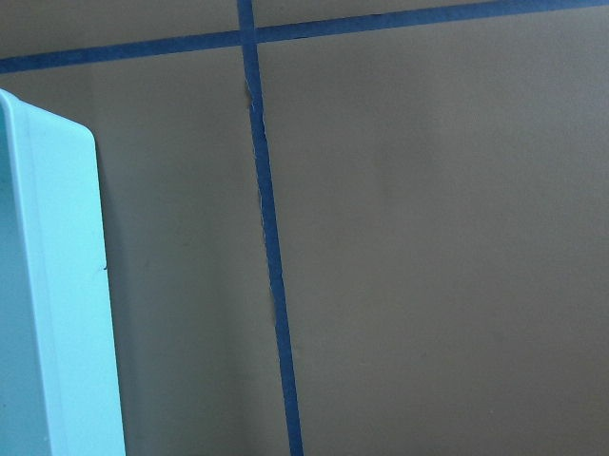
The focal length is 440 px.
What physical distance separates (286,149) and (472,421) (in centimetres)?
24.8

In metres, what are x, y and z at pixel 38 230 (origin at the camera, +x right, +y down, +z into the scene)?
(-0.137, 0.002, 0.226)

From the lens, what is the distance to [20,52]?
302mm

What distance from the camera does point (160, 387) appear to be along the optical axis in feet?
1.09

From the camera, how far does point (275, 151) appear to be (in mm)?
310

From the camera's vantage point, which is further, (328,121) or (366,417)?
(366,417)

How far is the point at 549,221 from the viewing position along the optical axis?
0.32 m

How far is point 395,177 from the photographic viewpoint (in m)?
0.31

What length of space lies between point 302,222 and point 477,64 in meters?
0.16

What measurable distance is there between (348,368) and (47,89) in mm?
294

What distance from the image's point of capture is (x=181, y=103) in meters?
0.31

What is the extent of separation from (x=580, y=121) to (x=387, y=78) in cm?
13.9

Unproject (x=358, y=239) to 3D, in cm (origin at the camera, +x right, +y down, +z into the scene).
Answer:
(3.8, 1.0, 31.8)

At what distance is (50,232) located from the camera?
0.24 meters

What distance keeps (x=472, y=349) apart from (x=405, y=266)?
8.1 centimetres

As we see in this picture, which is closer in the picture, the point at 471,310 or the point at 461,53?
the point at 461,53

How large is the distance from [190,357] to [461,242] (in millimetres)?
216

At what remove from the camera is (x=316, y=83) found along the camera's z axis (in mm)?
305

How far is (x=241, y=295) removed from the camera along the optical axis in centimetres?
32.3

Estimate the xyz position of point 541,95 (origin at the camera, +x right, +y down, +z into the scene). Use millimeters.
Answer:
(164, -91, 305)

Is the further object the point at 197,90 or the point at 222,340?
the point at 222,340
